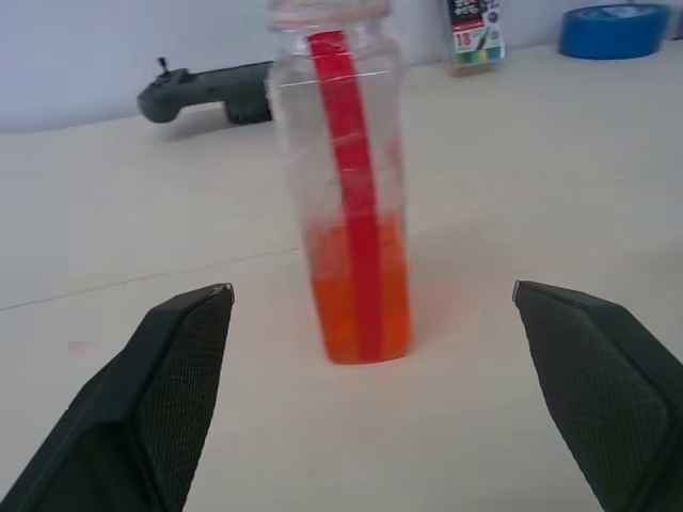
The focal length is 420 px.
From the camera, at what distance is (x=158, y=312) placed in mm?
78

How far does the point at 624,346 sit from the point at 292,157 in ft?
0.373

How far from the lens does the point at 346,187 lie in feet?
0.505

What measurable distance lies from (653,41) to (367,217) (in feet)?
1.931

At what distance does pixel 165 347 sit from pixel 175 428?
1.3 cm

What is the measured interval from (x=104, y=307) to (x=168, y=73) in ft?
1.133

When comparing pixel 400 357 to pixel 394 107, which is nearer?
pixel 394 107

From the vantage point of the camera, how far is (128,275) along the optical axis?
0.278 m

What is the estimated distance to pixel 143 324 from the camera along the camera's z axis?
7.4 centimetres

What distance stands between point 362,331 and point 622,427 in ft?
0.422

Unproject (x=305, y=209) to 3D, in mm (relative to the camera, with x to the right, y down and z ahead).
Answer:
(-14, -18, 158)

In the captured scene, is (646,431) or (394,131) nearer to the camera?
(646,431)

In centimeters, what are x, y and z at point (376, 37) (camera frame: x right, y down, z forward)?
(1.0, -7.0, 13.4)

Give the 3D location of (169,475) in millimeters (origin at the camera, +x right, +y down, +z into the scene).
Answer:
(-27, 34, 66)

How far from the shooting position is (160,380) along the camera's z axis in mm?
64

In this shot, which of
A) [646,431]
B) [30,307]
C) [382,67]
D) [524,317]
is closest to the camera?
[646,431]

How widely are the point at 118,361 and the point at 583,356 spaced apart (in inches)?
3.11

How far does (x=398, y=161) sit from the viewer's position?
0.518 ft

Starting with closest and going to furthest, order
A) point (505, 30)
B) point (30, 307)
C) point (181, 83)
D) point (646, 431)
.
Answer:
point (646, 431), point (30, 307), point (181, 83), point (505, 30)

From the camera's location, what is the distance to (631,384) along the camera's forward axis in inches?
2.50

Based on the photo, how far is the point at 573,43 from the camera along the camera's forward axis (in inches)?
21.77

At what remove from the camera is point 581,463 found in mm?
76
